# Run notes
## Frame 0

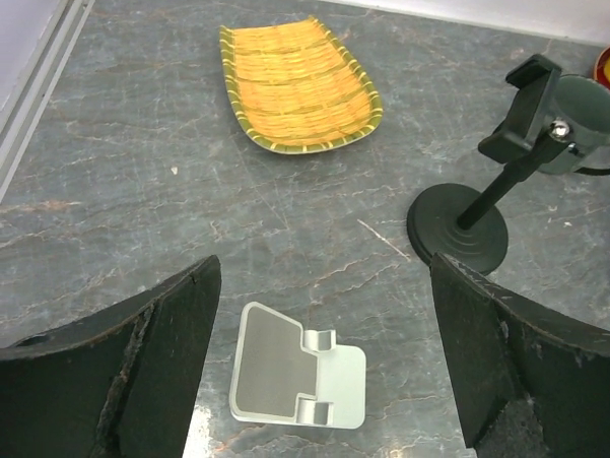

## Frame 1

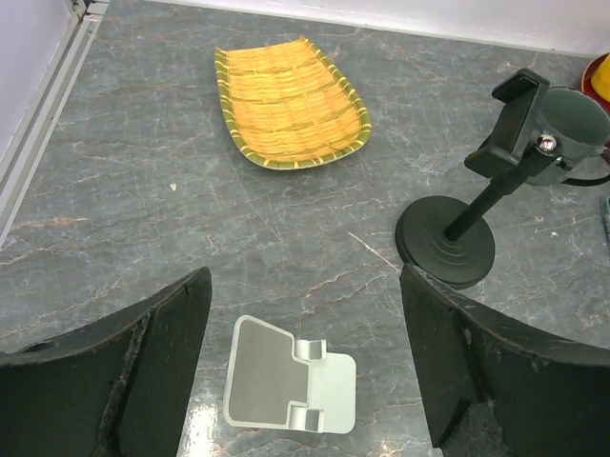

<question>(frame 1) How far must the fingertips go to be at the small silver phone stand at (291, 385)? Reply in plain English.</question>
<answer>Measured from the fingertips, the small silver phone stand at (291, 385) is 15 centimetres away.</answer>
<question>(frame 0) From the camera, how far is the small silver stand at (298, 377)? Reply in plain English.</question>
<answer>By my estimate, the small silver stand at (298, 377) is 28 centimetres from the camera.</answer>
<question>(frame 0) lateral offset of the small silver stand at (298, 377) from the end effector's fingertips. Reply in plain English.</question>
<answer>In the left-right direction, the small silver stand at (298, 377) is displaced from the claw by 2 centimetres to the left.</answer>
